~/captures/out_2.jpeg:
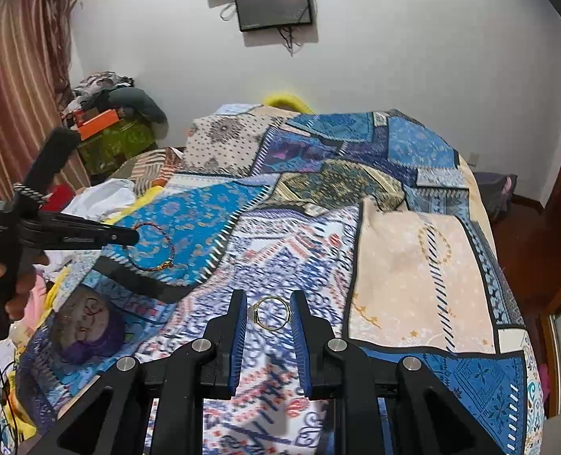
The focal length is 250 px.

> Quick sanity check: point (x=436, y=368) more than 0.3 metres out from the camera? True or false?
false
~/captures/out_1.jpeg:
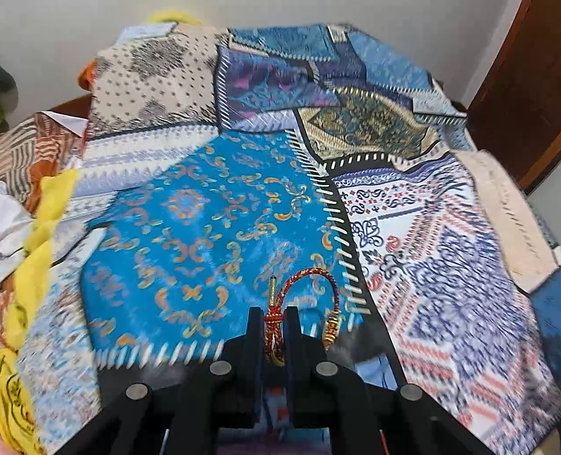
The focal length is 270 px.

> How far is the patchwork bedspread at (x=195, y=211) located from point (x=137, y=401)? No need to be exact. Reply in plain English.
Straight-line distance, the patchwork bedspread at (x=195, y=211) to point (x=137, y=401): 0.18 metres.
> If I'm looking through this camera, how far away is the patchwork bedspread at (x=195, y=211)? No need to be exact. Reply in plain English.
The camera is separated from the patchwork bedspread at (x=195, y=211) by 0.22 metres.
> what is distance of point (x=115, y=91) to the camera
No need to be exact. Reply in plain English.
Measured from the camera, point (x=115, y=91) is 0.35 metres away.
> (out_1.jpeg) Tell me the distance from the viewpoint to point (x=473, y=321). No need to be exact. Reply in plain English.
The depth of point (x=473, y=321) is 0.15 metres.
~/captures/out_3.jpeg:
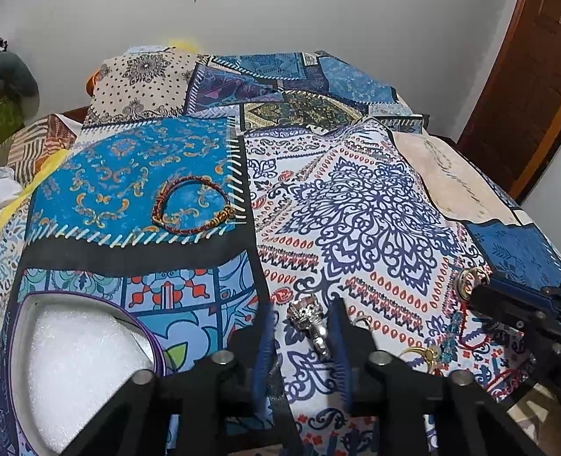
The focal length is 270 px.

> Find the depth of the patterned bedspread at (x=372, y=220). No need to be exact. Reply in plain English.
In this image, the depth of the patterned bedspread at (x=372, y=220) is roughly 0.16 metres.
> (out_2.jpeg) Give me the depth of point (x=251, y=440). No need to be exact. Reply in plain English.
Point (x=251, y=440) is at a depth of 0.12 metres.
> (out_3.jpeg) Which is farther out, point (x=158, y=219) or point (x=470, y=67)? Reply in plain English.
Of point (x=158, y=219) and point (x=470, y=67), the camera is farther from point (x=470, y=67).
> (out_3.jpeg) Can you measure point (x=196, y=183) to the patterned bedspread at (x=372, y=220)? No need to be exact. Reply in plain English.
The patterned bedspread at (x=372, y=220) lies at a distance from point (x=196, y=183) of about 0.15 metres.
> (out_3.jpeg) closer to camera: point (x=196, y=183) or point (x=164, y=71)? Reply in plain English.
Checking point (x=196, y=183) against point (x=164, y=71), the one with less depth is point (x=196, y=183).
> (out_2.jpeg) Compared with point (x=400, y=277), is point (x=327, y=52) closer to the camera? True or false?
false
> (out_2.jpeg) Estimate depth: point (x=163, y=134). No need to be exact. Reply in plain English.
The distance from the camera to point (x=163, y=134) comes out to 1.65 metres.
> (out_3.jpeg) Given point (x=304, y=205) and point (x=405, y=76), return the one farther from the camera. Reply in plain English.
Looking at point (x=304, y=205) and point (x=405, y=76), the one further back is point (x=405, y=76).
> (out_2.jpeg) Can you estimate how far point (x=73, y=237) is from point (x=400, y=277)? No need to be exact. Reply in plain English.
Going straight from point (x=400, y=277) to point (x=73, y=237) covers 0.31 metres.
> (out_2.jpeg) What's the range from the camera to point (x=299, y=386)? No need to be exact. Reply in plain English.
From the look of it, point (x=299, y=386) is 0.15 metres from the camera.
